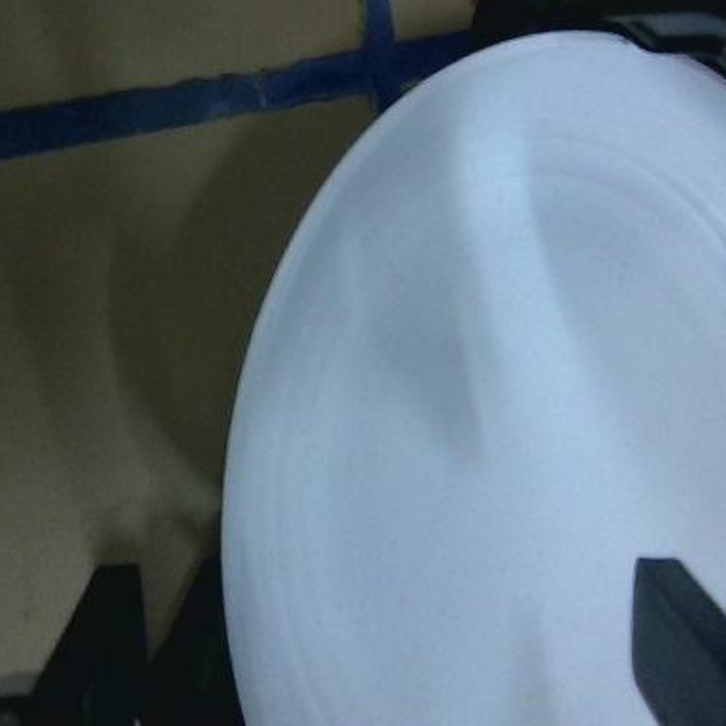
1. teleop check: sideways distance from claw to the plate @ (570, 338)? Measure in cm. Positive means right.
+4.9
2. How far ahead of the fingertips is the plate, measured along the gripper's pointing direction? Measure in cm.
5.7
3. How far should the fingers shift up or down, in the wrist frame, to be in line with the plate? Measure in cm. Count down as positive.
-3.6
